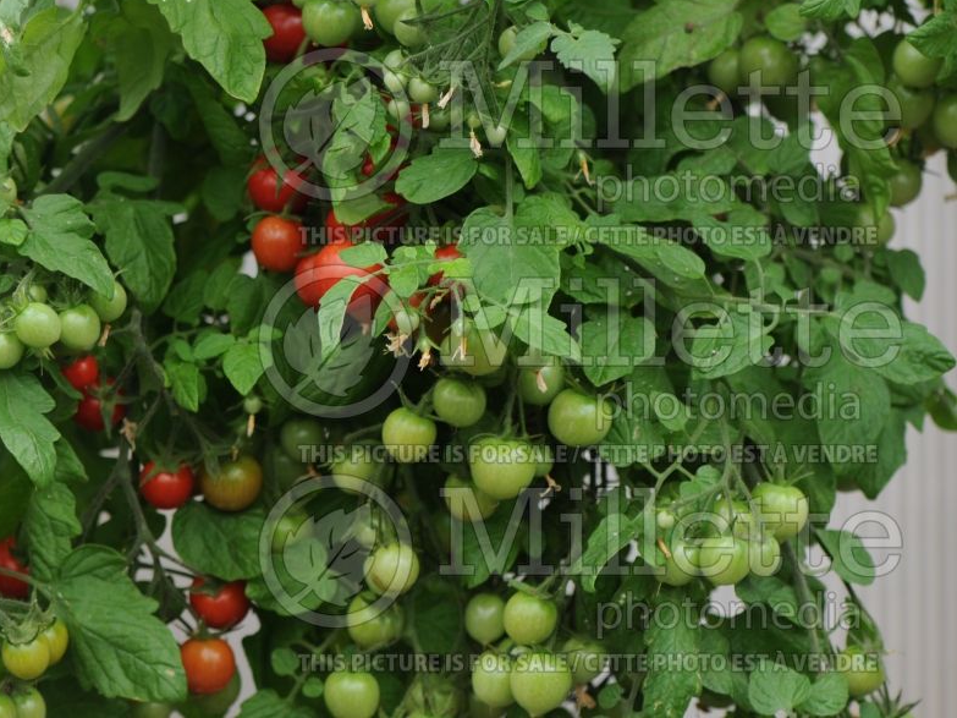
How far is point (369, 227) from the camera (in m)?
1.69
